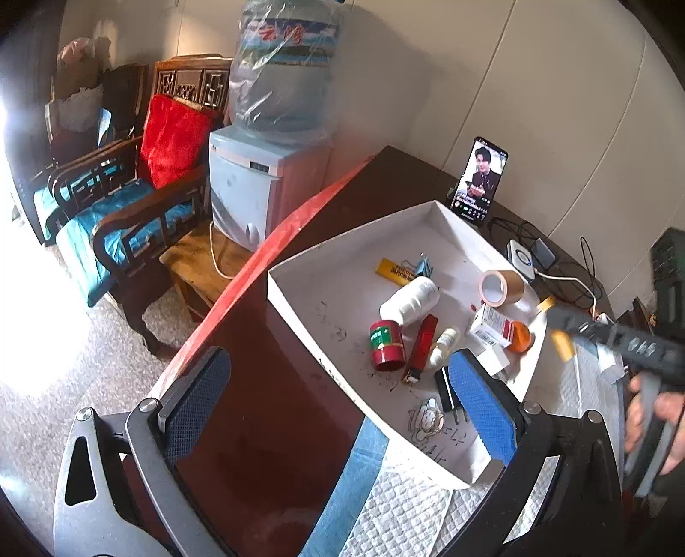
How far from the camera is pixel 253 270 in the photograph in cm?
28.9

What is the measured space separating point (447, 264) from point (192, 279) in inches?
26.33

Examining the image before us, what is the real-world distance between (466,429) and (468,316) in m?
0.142

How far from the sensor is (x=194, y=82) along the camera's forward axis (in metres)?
0.655

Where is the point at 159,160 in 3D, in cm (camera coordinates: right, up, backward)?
(-70.9, 47.1, -77.8)

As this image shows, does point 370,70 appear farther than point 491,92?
Yes

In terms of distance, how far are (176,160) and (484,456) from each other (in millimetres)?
1101

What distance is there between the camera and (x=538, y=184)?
0.538m

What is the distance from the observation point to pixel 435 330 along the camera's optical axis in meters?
0.274

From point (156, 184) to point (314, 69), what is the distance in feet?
2.544

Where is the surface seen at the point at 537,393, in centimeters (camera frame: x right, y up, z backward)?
(25.6, -14.7, -24.7)

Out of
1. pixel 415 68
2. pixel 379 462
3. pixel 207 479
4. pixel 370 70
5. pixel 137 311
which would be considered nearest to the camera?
pixel 207 479

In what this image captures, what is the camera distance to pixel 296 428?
18.2 centimetres

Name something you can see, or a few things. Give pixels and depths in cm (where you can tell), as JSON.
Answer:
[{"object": "white tray", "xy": [342, 253], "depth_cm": 29.1}, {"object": "medicine box", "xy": [492, 325], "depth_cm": 25.5}, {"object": "water dispenser", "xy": [266, 188]}, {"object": "white bottle", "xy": [410, 300], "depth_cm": 24.6}, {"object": "phone", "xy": [479, 180], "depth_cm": 40.7}, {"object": "red can", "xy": [386, 345], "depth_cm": 21.9}]

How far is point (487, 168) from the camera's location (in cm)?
39.7

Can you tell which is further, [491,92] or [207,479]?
[491,92]

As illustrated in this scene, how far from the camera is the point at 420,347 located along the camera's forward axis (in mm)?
237

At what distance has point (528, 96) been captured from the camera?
407 millimetres
